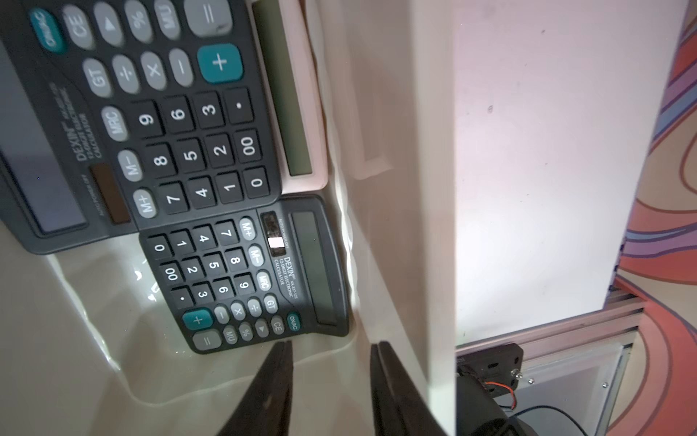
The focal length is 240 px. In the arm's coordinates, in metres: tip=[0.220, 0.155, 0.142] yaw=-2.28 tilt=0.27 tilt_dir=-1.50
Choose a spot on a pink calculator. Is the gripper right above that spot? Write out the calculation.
Pink calculator: at (300, 113)
Going straight down, the gripper lands at: (313, 249)
Error right in the picture ≈ -0.007 m
Error up in the picture ≈ 0.093 m
Picture right, in the arm's axes = (cos(yaw), sin(yaw)) = (cos(-2.28), sin(-2.28)) = (-0.651, -0.759)
Picture up, in the arm's axes = (-sin(yaw), cos(yaw)) = (0.759, -0.651)
Move = error right · picture right + error up · picture up = -0.007 · (-0.651, -0.759) + 0.093 · (0.759, -0.651) = (0.075, -0.055) m
New position = tip + move = (0.220, 0.155) + (0.075, -0.055) = (0.295, 0.100) m
Length of the move = √(0.075² + (-0.055)²) = 0.093 m
Lined up (within 0.02 m)? 0.093 ≥ 0.02, so no
